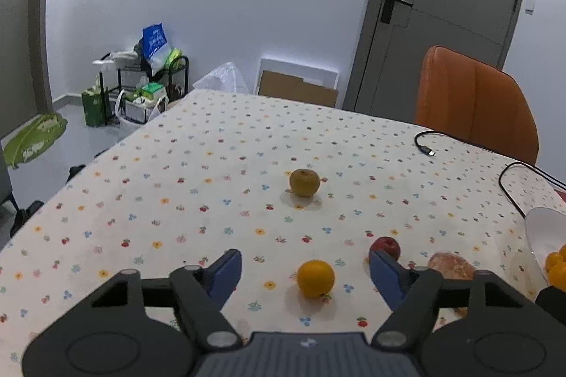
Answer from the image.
Before I do anything, I need to know how wide the orange at pixel x=315, y=278 is. Measure in cm.
Answer: 2.6cm
What's the camera depth reading for the orange at pixel x=315, y=278? Measure in cm.
Answer: 17.7cm
